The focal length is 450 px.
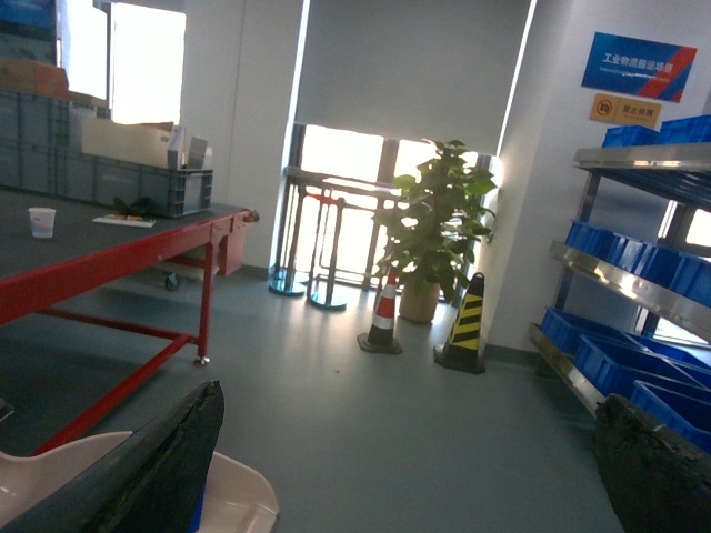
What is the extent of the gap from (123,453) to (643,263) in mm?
2311

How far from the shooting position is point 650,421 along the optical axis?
0.282 feet

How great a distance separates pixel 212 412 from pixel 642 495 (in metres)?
0.085

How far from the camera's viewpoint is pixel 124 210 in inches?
79.49

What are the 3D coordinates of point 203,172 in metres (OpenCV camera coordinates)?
(-0.862, -0.559, 2.406)

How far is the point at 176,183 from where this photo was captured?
2153 millimetres

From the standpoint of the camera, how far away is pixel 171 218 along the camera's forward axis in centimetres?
217.0

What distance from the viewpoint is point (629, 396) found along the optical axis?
6.804ft

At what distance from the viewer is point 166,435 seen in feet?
0.255

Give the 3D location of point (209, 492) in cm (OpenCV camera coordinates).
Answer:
(-12.5, 17.7, 36.1)

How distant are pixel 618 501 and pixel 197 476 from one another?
0.084 m

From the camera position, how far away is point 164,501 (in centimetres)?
7.7

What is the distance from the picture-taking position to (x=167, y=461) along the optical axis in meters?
0.076

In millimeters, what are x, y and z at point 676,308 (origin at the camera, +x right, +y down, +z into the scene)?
(1212, 126, 1716)

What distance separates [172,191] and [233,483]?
2045 mm

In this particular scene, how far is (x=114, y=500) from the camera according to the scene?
0.214 feet
